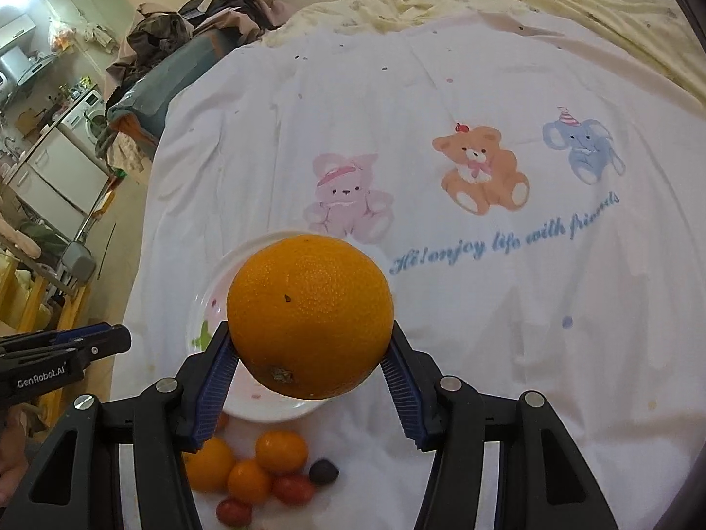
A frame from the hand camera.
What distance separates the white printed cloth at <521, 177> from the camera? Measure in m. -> Estimated at 0.262 metres.
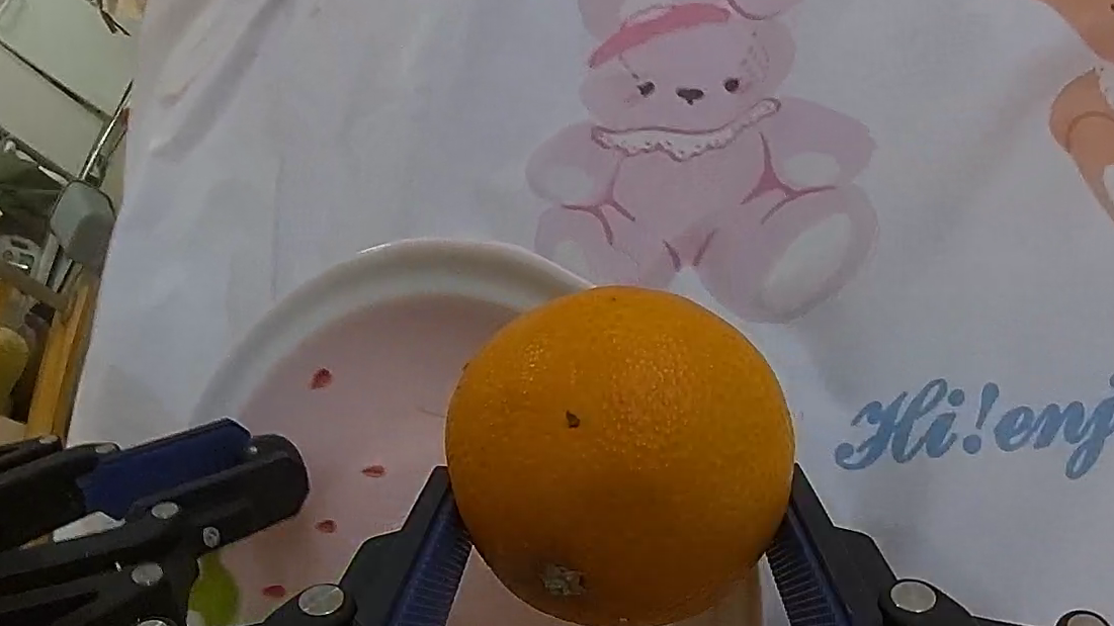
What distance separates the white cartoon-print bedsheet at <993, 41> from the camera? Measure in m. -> Estimated at 0.156 metres.
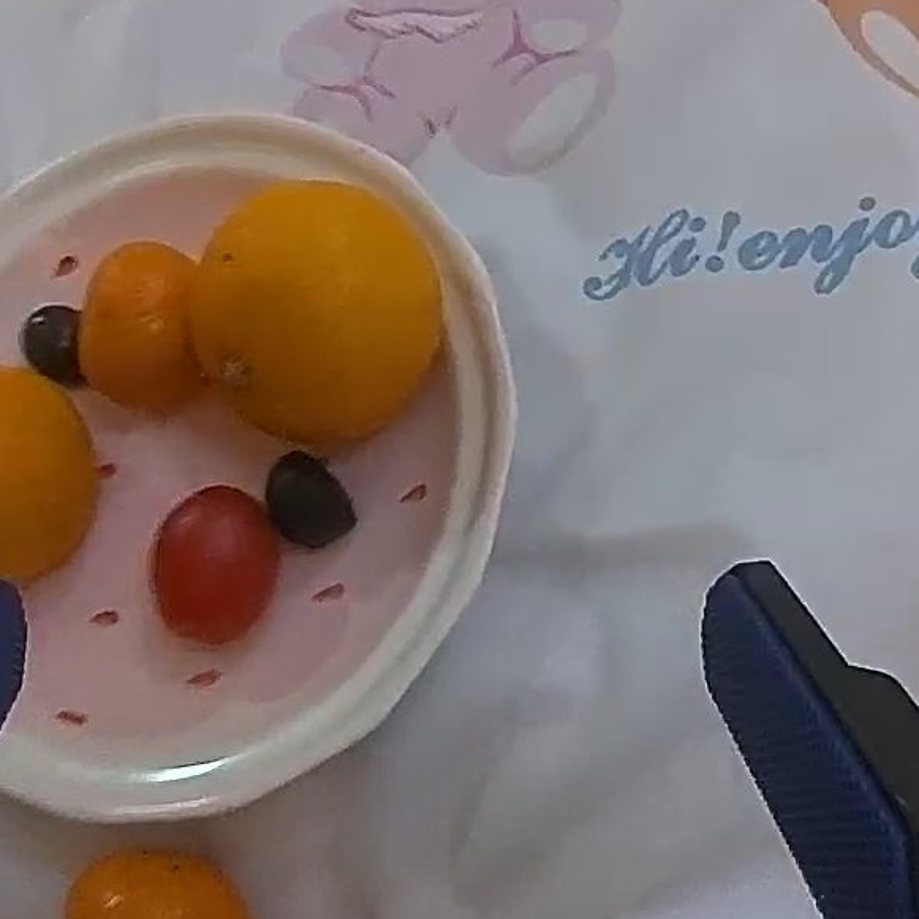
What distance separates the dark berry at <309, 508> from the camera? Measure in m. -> Estimated at 0.234 metres.
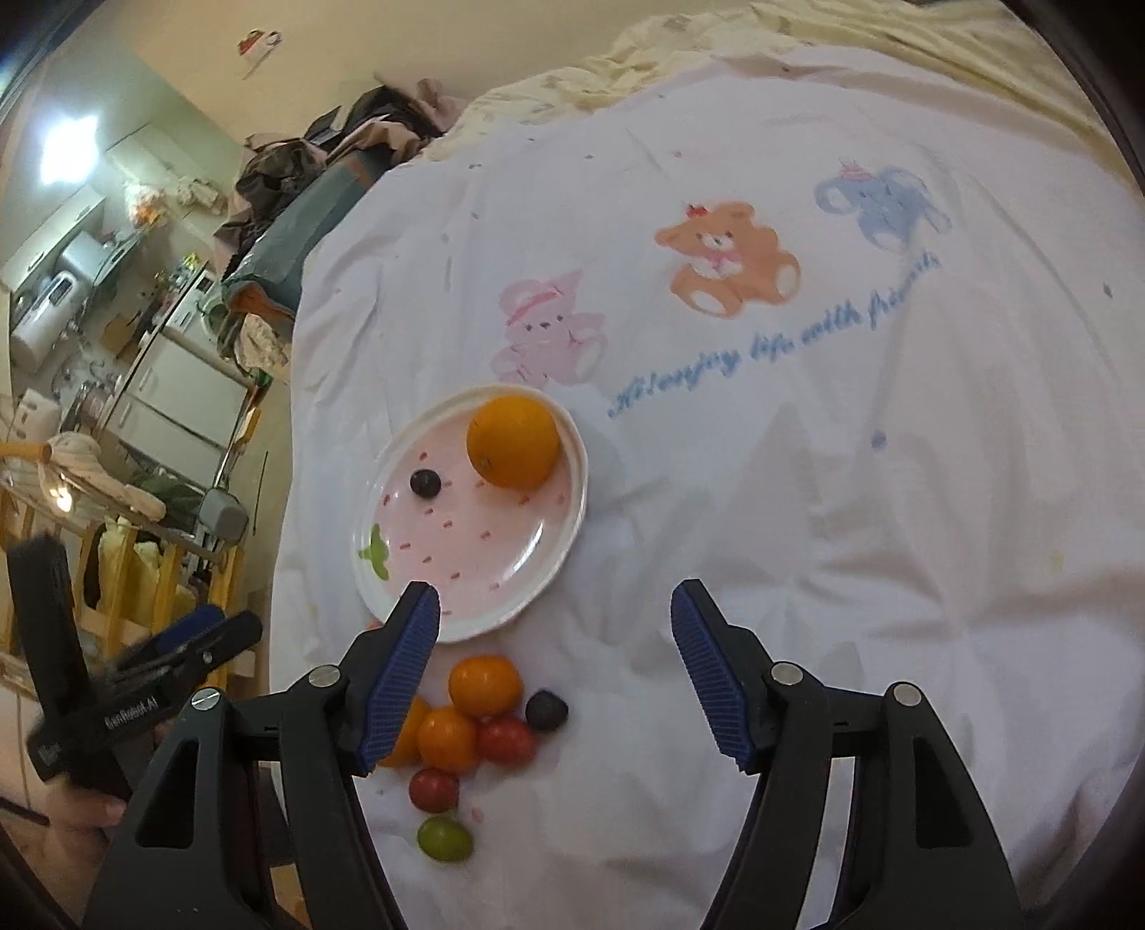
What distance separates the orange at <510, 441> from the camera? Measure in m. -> Estimated at 0.272 metres.
